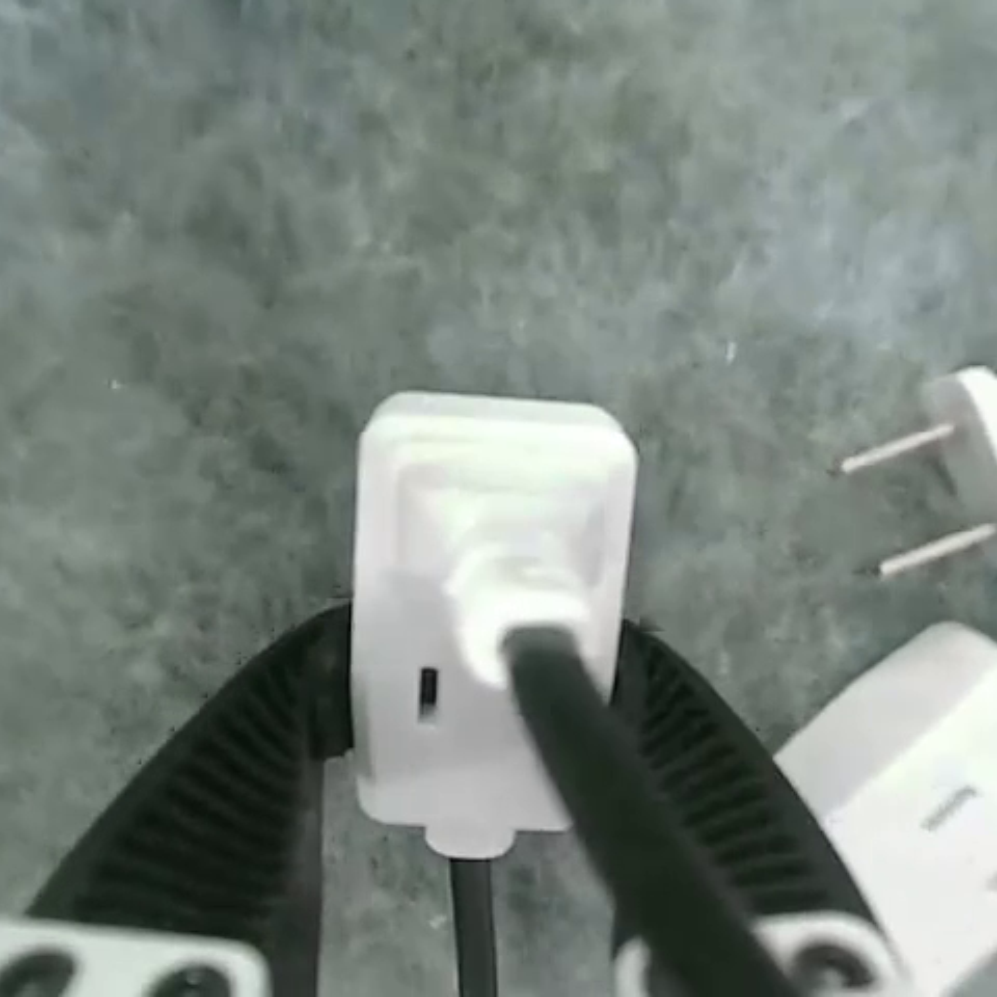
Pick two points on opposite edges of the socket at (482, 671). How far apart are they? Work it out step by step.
Real size ≈ 5.9 cm
Opposite edges: (470, 854), (501, 398)
Size in pixels = √((501 − 470)² + (854 − 398)²) = 457 px
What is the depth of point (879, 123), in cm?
12.4
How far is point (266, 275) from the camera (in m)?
0.13
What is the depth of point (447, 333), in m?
0.13
